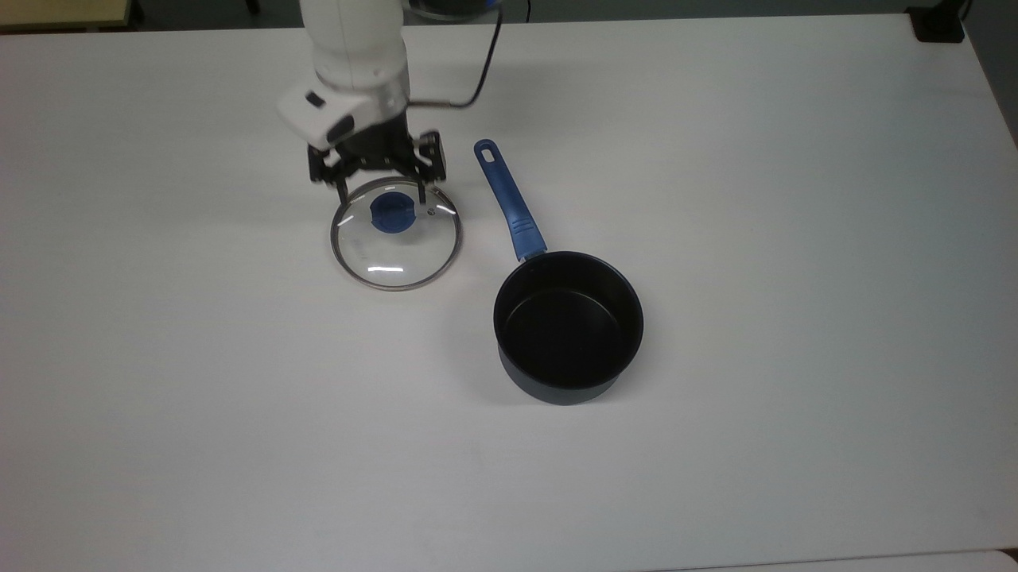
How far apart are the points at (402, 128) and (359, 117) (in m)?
0.075
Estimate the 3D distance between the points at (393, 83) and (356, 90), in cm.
3.6
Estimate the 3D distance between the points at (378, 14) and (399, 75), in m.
0.078
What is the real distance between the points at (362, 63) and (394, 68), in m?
0.033
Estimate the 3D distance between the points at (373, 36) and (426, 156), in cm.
18.9
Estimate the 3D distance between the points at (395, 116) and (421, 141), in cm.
6.6
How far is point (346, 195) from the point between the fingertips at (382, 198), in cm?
4.3
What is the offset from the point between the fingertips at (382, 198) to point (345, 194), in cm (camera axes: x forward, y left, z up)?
-1.2, 4.2, 0.3
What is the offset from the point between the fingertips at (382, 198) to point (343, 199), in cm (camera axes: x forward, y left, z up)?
-1.8, 4.3, -0.3
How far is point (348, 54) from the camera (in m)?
0.617
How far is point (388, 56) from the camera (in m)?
0.639
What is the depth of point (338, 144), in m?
0.761
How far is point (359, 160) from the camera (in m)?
0.769
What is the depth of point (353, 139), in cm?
72.0
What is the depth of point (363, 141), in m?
0.720
